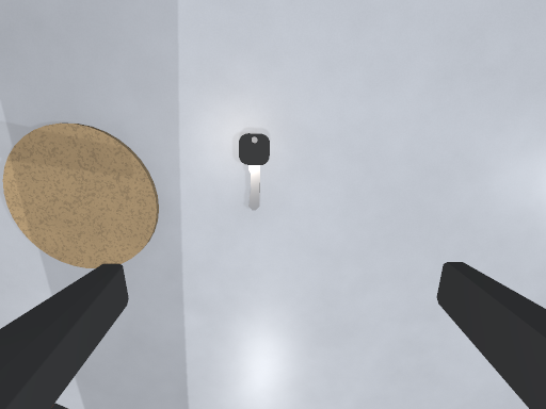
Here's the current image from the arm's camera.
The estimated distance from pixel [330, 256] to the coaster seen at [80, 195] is 0.18 metres.
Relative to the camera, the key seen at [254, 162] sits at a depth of 0.18 metres.
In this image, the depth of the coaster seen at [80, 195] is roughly 0.18 metres.
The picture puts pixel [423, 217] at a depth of 0.19 metres.
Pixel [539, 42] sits 0.16 metres from the camera.
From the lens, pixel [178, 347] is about 0.23 metres away.
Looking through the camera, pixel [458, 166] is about 0.18 metres away.
